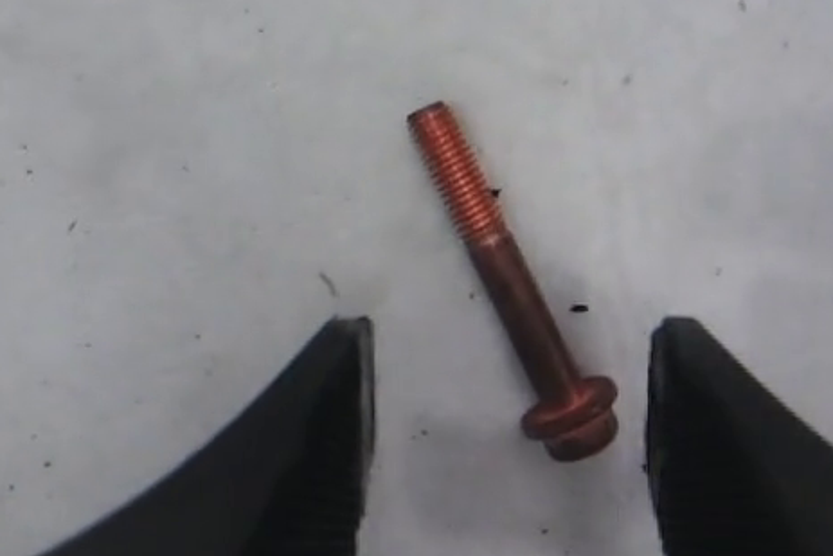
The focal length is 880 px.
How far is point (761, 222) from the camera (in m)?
0.18
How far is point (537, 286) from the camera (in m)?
0.17
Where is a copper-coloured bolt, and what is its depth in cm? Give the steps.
Position in the image: (506, 281)
Edge pixels: (467, 138), (587, 456)
Span in the image = √((587 - 467)² + (456 - 138)²) = 340 px
Real span ≈ 6.6 cm
Distance from the camera = focal length × real span / span in the image = 880 × 6.6 / 340 = 17.1 cm
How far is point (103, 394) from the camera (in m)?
0.18
